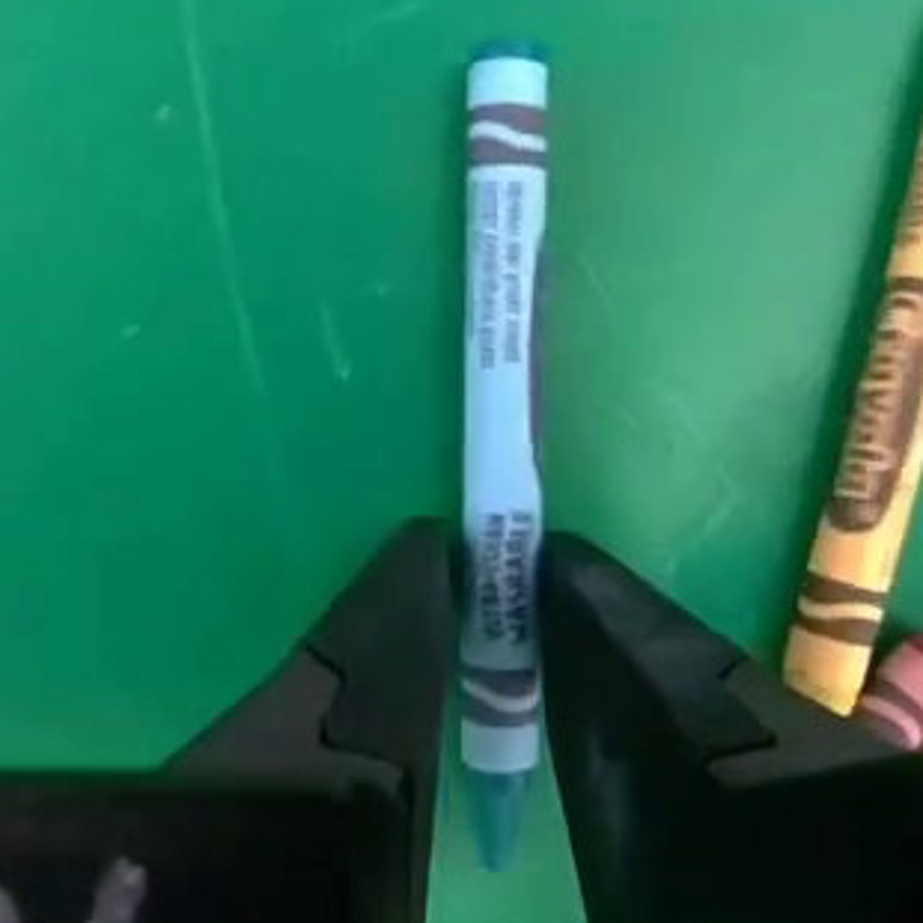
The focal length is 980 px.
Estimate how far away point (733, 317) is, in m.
0.11
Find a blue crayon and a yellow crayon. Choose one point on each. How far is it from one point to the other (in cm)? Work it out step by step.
Blue crayon: pixel (501, 320), depth ≈ 10.3 cm
Yellow crayon: pixel (915, 320), depth ≈ 10.6 cm
Offset in the image plane ≈ 4.6 cm
Depth offset = 10.6 − 10.3 = 0.3 cm
Straight-line distance = √(offset in the image plane² + depth offset²) = √(4.6² + 0.3²) = 4.6 cm
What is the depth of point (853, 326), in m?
0.11
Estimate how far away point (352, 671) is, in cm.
7.2
